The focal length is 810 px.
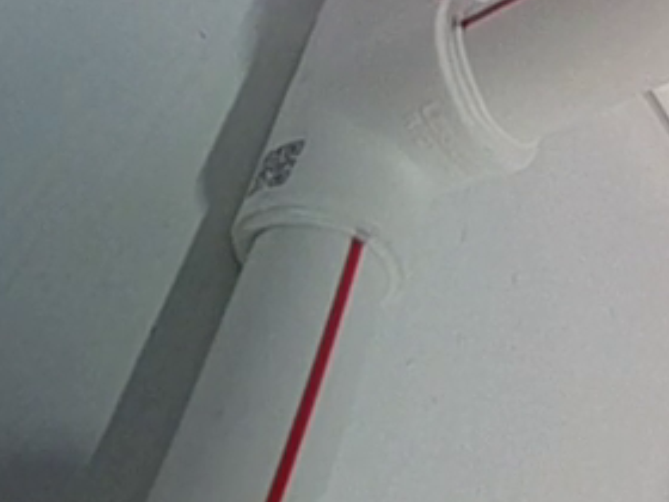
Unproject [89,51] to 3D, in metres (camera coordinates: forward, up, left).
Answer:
(0.137, 0.036, 0.043)

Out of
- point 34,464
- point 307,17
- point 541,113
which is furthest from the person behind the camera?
point 307,17

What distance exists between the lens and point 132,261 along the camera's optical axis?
0.440 ft

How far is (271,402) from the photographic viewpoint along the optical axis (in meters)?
0.113

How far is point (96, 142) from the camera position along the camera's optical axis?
13.4 centimetres

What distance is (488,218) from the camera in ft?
0.728

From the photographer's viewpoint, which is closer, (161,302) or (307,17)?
(161,302)

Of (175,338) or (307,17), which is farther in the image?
(307,17)

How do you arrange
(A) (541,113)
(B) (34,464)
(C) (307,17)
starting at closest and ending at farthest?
(B) (34,464)
(A) (541,113)
(C) (307,17)

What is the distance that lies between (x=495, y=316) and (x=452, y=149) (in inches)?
3.27

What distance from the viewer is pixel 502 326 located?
0.707 feet

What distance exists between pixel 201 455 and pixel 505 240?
13.7 cm

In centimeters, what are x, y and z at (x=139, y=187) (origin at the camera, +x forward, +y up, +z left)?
(13.9, 1.1, 3.4)

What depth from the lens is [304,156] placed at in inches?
5.42

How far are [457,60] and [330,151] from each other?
0.090ft

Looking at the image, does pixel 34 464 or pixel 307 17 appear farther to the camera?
pixel 307 17

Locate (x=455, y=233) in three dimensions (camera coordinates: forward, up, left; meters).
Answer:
(0.208, 0.004, -0.031)

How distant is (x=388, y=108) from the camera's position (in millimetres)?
141

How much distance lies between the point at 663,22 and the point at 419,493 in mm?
110

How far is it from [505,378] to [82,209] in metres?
0.125

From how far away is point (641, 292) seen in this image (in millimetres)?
294

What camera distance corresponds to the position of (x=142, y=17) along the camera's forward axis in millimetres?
148

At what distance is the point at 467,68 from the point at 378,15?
0.021 metres
